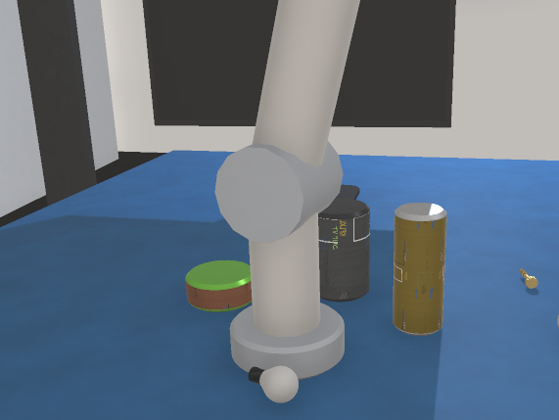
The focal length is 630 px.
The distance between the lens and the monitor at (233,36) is one hundred eleven centimetres.
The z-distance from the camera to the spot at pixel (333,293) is seventy-four centimetres.
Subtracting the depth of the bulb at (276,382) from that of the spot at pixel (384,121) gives fifty-four centimetres.
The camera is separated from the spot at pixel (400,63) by one hundred five centimetres.
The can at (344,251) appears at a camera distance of seventy-three centimetres.
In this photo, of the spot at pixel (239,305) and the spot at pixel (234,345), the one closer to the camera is the spot at pixel (234,345).
